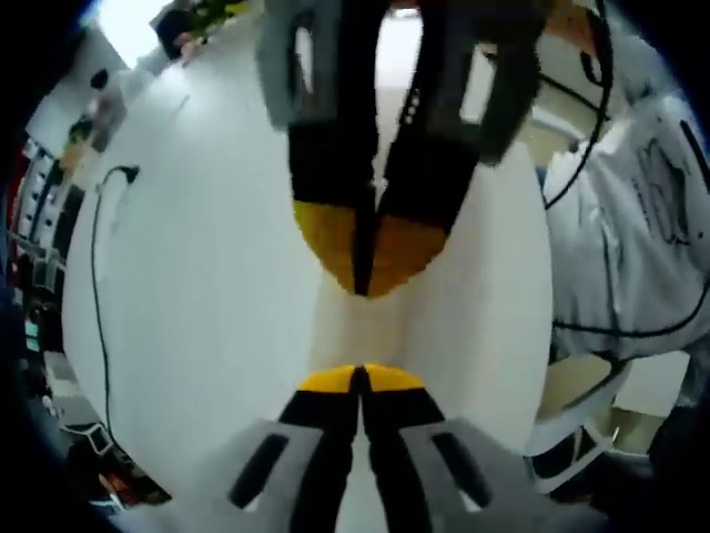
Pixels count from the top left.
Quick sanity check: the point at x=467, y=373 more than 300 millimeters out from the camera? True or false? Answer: false
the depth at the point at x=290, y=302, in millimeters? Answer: 167
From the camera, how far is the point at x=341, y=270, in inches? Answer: 3
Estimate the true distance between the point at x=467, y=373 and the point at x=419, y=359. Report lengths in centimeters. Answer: 4
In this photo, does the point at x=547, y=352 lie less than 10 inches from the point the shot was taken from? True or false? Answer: true
